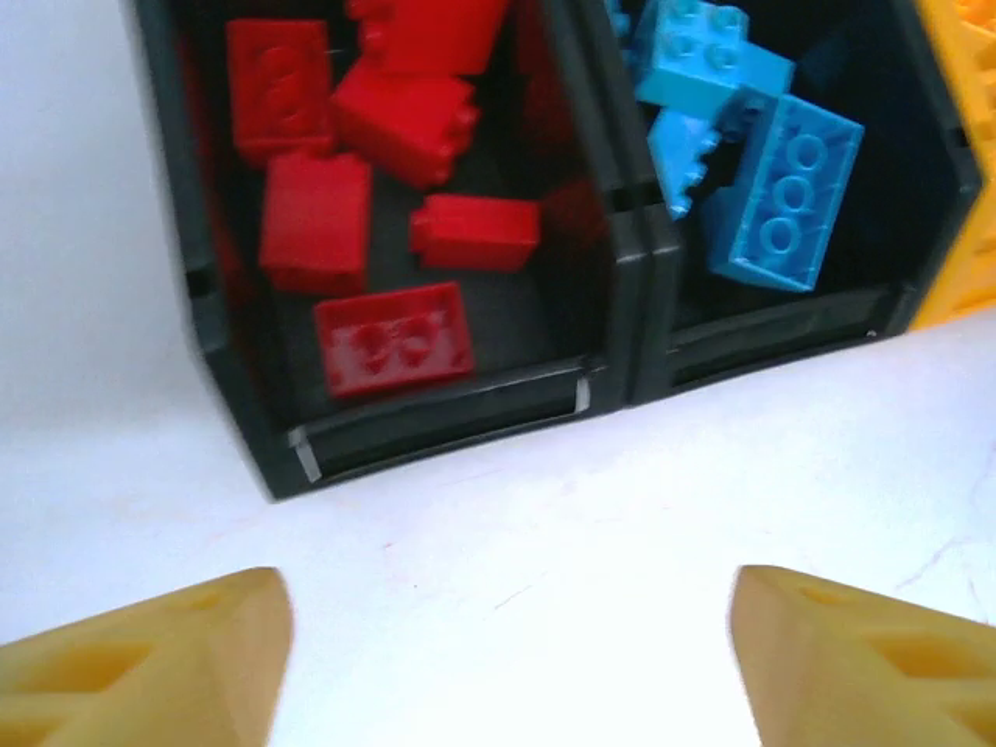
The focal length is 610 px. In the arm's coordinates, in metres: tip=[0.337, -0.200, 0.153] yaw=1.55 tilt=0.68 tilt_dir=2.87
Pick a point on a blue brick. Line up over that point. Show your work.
Blue brick: pixel (769, 224)
Going straight down, the gripper lands at: (434, 543)
Offset right in the image: about 0.114 m
Offset up in the image: about 0.111 m
Image right, in the arm's axes = (cos(yaw), sin(yaw)) = (cos(1.55), sin(1.55)) = (0.021, 1.000)
Image up, in the arm's axes = (-sin(yaw), cos(yaw)) = (-1.000, 0.021)
Move = offset right * image right + offset up * image up = 0.114 * (0.021, 1.000) + 0.111 * (-1.000, 0.021) = (-0.109, 0.116) m
New position = tip + move = (0.337, -0.200) + (-0.109, 0.116) = (0.228, -0.084) m
Distance to move = sqrt((-0.109)^2 + 0.116^2) = 0.159 m
Already lined up (within 0.02 m)? 0.159 >= 0.02, so no
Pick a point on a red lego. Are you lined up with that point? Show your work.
Red lego: pixel (402, 338)
Going straight down, the gripper lands at: (434, 543)
Offset right in the image: about -0.014 m
Offset up in the image: about 0.070 m
Image right, in the arm's axes = (cos(yaw), sin(yaw)) = (cos(1.55), sin(1.55)) = (0.021, 1.000)
Image up, in the arm's axes = (-sin(yaw), cos(yaw)) = (-1.000, 0.021)
Move = offset right * image right + offset up * image up = -0.014 * (0.021, 1.000) + 0.070 * (-1.000, 0.021) = (-0.070, -0.013) m
New position = tip + move = (0.337, -0.200) + (-0.070, -0.013) = (0.267, -0.213) m
Distance to move = sqrt((-0.070)^2 + (-0.013)^2) = 0.071 m
Lined up (within 0.02 m)? 0.071 >= 0.02, so no
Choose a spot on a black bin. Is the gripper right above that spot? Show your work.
Black bin: pixel (554, 326)
Going straight down, the gripper lands at: (434, 543)
Offset right in the image: about 0.042 m
Offset up in the image: about 0.080 m
Image right, in the arm's axes = (cos(yaw), sin(yaw)) = (cos(1.55), sin(1.55)) = (0.021, 1.000)
Image up, in the arm's axes = (-sin(yaw), cos(yaw)) = (-1.000, 0.021)
Move = offset right * image right + offset up * image up = 0.042 * (0.021, 1.000) + 0.080 * (-1.000, 0.021) = (-0.079, 0.044) m
New position = tip + move = (0.337, -0.200) + (-0.079, 0.044) = (0.258, -0.156) m
Distance to move = sqrt((-0.079)^2 + 0.044^2) = 0.090 m
Lined up (within 0.02 m)? 0.090 >= 0.02, so no
